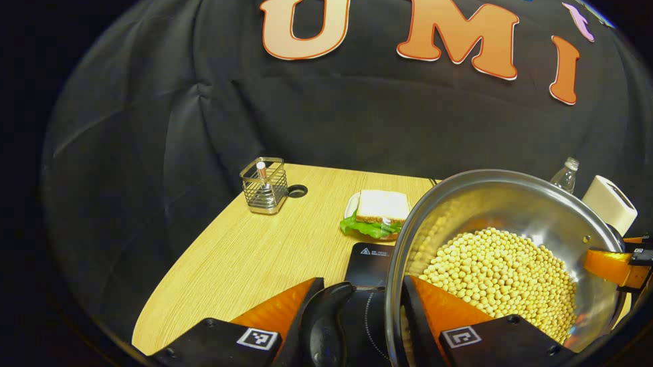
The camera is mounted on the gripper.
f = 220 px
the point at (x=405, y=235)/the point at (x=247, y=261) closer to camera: The point at (x=405, y=235)
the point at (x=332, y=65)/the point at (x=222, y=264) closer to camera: The point at (x=222, y=264)
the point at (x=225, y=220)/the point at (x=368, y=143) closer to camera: The point at (x=225, y=220)
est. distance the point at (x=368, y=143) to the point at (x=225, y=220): 48 centimetres
